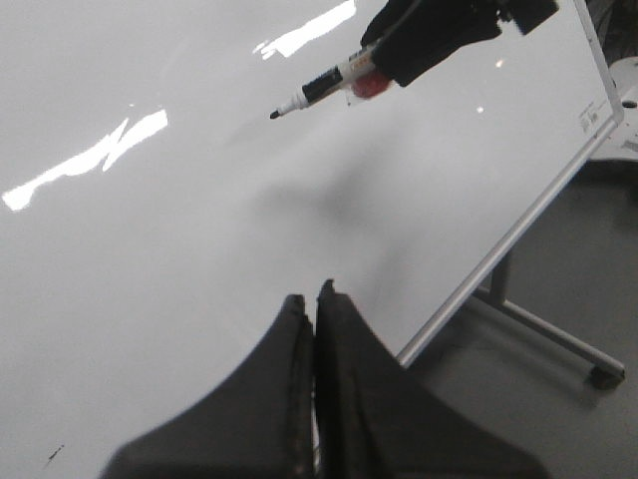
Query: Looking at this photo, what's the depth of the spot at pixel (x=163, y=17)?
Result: Approx. 0.359 m
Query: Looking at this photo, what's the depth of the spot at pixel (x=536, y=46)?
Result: Approx. 0.604 m
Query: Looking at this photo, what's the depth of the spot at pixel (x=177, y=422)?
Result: Approx. 0.066 m
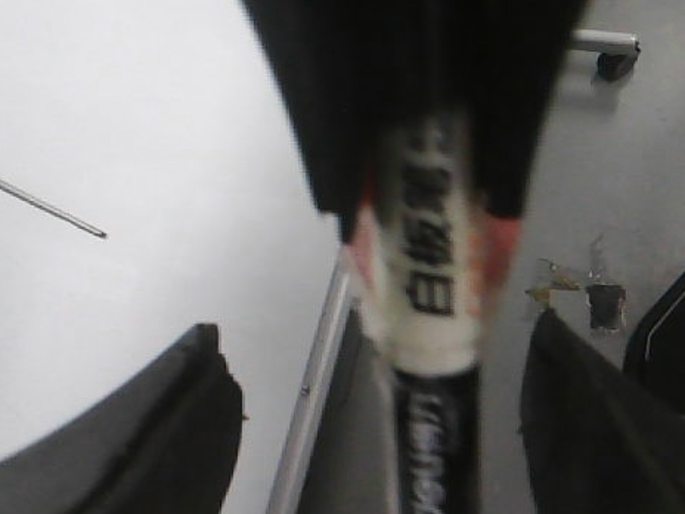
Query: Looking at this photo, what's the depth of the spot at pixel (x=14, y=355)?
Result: Approx. 0.305 m
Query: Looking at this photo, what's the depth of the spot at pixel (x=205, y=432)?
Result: Approx. 0.108 m
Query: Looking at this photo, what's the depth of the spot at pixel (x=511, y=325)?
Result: Approx. 1.059 m
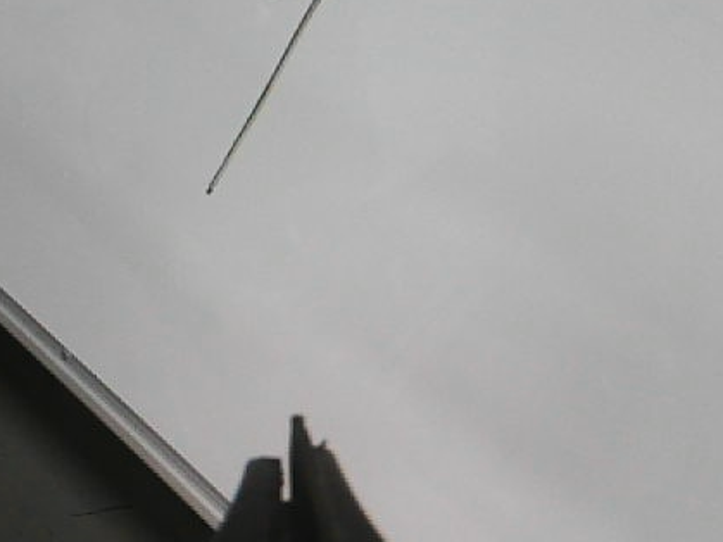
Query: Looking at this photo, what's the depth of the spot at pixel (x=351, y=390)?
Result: Approx. 0.396 m
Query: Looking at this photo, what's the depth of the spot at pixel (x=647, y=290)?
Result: Approx. 0.332 m
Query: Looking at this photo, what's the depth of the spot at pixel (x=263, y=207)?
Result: Approx. 0.416 m
